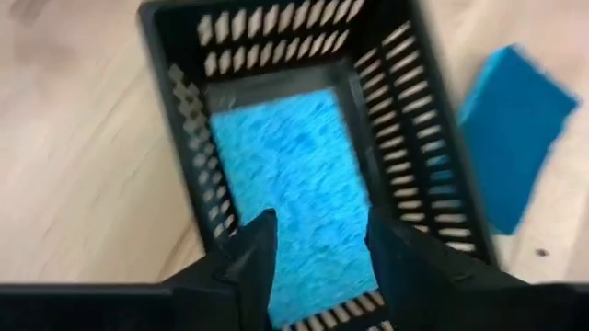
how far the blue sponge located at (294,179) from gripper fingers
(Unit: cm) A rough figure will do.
The blue sponge located at (294,179) is located 4 cm from the end effector's fingertips.
